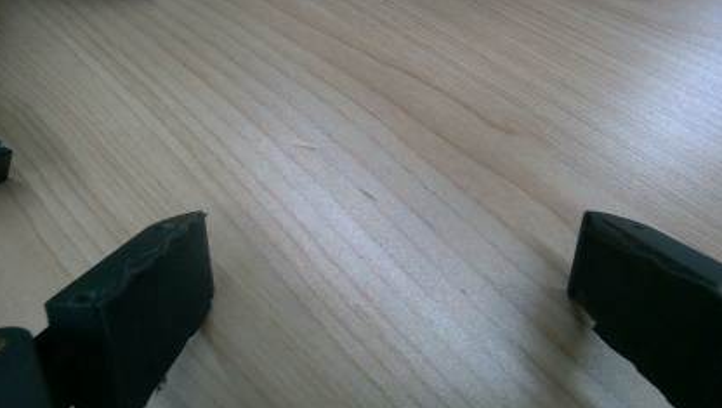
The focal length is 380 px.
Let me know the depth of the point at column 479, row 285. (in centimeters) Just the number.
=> 9.8
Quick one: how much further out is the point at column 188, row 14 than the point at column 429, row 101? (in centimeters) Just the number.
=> 2.2
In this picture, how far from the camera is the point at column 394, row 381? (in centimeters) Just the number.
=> 8.8
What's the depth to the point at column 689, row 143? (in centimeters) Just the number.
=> 11.9
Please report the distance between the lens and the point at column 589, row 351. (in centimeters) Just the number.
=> 9.1
